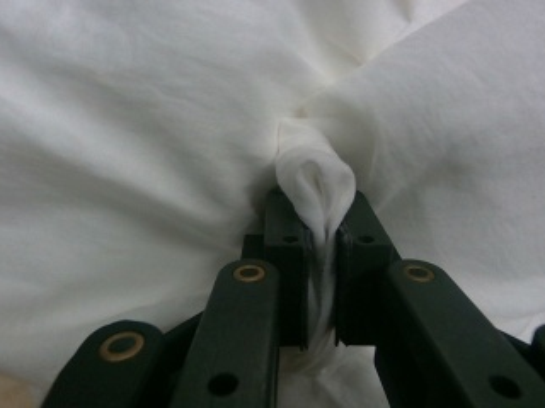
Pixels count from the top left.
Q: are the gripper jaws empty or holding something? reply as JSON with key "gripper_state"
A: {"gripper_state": "holding something"}
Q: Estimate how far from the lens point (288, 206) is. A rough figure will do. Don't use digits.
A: four inches
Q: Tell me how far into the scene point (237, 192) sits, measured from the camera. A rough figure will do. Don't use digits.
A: four inches
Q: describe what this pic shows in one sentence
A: A dark gripper with brass-colored rings at its joints is pinching a bunched-up fold of white cloth between its two fingers.
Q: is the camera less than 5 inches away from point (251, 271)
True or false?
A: true
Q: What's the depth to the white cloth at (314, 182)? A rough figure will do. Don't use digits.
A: four inches
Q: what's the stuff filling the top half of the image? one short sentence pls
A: It's a white, wrinkled piece of fabric.
